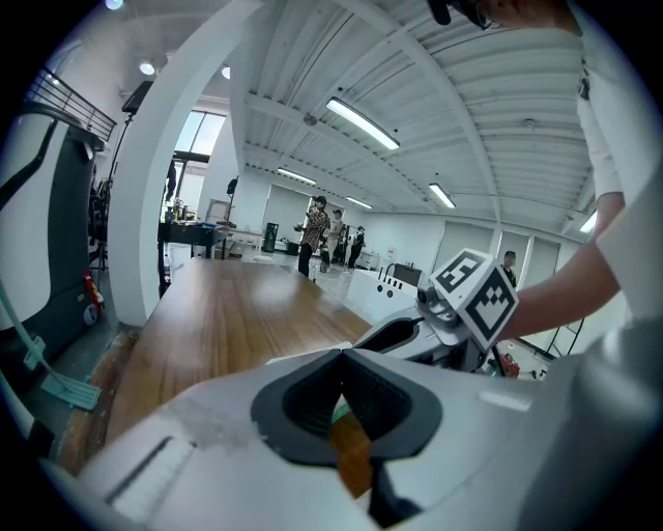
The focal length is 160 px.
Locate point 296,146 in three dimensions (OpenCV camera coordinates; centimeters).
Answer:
(-88.2, -277.3, 298.0)

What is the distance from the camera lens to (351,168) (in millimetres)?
3510

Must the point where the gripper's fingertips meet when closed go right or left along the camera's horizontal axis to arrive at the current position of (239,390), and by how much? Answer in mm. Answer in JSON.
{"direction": "left", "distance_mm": 57}

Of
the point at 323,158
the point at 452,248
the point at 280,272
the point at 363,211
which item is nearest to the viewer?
the point at 280,272

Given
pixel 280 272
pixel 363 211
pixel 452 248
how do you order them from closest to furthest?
pixel 280 272, pixel 452 248, pixel 363 211

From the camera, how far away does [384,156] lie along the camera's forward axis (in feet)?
8.614

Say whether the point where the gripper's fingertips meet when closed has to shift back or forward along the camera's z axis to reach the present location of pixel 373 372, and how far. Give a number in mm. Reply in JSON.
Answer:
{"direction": "back", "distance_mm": 35}

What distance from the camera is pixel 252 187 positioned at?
449.3 centimetres

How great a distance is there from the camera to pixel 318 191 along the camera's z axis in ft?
16.962

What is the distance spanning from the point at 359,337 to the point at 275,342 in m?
0.229

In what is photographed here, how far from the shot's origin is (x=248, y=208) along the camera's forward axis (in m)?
4.651

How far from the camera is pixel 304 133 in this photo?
2.445m

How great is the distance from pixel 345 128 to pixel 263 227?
3.966 m

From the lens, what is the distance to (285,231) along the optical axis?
525.4 cm

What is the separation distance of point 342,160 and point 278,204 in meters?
2.738

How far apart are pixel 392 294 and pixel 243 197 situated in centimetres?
526.5

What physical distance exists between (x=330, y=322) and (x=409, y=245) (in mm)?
4910

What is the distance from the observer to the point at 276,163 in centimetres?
382.5

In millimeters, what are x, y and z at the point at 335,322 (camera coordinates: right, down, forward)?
(-2, 167, 473)

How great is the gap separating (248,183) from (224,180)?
2.777 feet

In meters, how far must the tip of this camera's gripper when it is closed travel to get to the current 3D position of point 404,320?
0.120

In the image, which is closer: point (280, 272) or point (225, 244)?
point (280, 272)

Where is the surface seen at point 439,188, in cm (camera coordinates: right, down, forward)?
(206.3, -159.6, 257.2)

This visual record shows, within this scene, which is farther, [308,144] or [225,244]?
[308,144]

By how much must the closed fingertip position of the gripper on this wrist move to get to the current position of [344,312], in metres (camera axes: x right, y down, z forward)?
(0.024, 0.107, 0.445)

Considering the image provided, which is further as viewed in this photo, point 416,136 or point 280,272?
point 416,136

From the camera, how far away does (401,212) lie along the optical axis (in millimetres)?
4808
